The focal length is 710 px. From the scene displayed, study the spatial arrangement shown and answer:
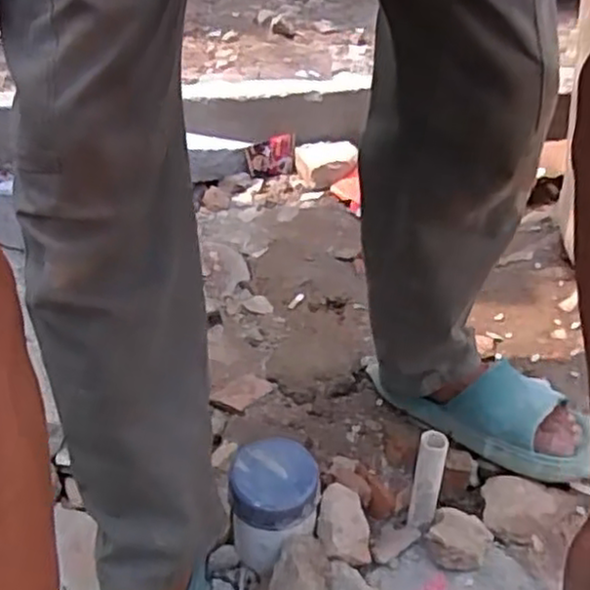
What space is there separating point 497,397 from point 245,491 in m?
0.329

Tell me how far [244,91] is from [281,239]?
328 mm

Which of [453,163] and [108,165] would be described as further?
[453,163]

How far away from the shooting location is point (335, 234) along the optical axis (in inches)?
49.63

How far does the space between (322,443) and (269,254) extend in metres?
0.420

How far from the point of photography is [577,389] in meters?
0.948

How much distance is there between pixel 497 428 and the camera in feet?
2.739

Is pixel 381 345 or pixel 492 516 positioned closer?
pixel 492 516

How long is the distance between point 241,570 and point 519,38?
0.585 metres

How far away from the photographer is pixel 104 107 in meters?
0.458

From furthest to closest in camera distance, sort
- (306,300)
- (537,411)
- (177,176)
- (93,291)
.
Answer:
(306,300)
(537,411)
(177,176)
(93,291)

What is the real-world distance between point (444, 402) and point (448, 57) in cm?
45.3

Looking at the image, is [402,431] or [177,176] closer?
[177,176]

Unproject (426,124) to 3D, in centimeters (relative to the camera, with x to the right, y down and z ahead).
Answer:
(11.5, -14.9, 61.9)

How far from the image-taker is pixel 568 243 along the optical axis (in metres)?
1.164

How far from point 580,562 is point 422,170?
0.336m

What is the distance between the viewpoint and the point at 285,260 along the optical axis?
1210 mm

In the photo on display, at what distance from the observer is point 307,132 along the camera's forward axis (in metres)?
1.411

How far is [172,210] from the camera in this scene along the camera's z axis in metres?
0.572

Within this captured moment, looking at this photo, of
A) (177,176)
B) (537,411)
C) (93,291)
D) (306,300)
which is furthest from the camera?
(306,300)

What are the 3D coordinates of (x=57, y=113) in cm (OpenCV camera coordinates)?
(-15.0, -11.4, 43.9)

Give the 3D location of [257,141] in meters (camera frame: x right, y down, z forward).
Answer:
(-0.073, -0.304, 1.395)

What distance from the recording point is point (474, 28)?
0.547 m
